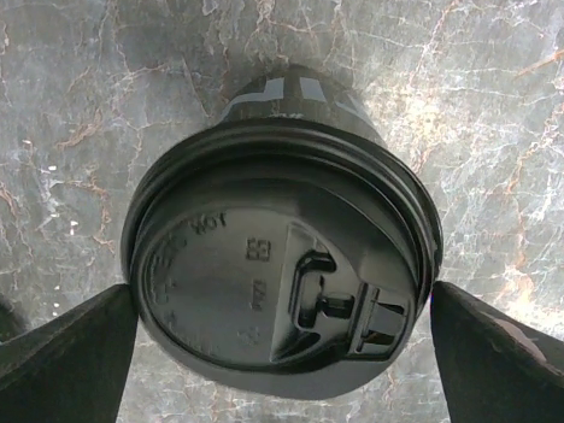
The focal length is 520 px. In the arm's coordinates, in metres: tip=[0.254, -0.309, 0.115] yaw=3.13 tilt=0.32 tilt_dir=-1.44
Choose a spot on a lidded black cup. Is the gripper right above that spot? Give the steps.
Lidded black cup: at (275, 275)
Going straight down, the gripper lands at: (280, 292)
Error right in the picture ≈ -0.001 m
Error up in the picture ≈ 0.011 m
Picture right, in the arm's axes = (cos(yaw), sin(yaw)) = (cos(3.13), sin(3.13)) = (-1.000, 0.012)
Picture up, in the arm's axes = (-sin(yaw), cos(yaw)) = (-0.012, -1.000)
Move = error right * picture right + error up * picture up = -0.001 * (-1.000, 0.012) + 0.011 * (-0.012, -1.000) = (0.001, -0.011) m
New position = tip + move = (0.254, -0.309) + (0.001, -0.011) = (0.255, -0.320) m
Length of the move = sqrt(0.001^2 + (-0.011)^2) = 0.011 m
Lined up (within 0.02 m)? 0.011 < 0.02, so yes
